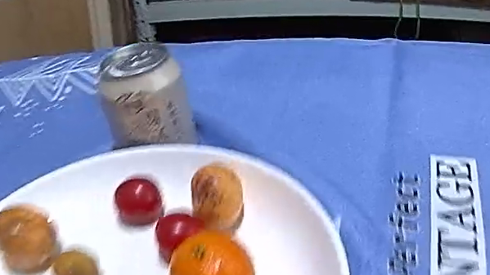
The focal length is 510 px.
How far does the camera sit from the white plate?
28.8 cm

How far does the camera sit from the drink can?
34.5 cm

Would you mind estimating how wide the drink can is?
6.1 cm

